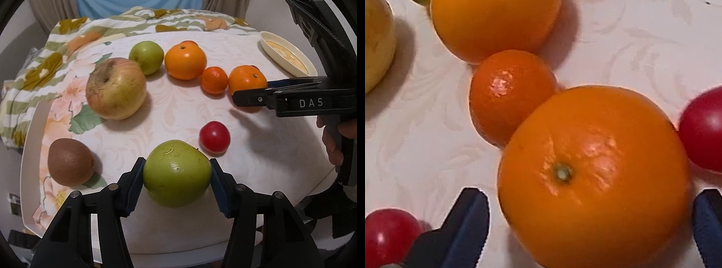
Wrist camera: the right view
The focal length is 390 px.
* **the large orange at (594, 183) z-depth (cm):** 9.4
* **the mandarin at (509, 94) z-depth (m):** 0.129
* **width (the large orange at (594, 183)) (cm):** 5.4
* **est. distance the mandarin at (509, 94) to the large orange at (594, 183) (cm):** 5.0
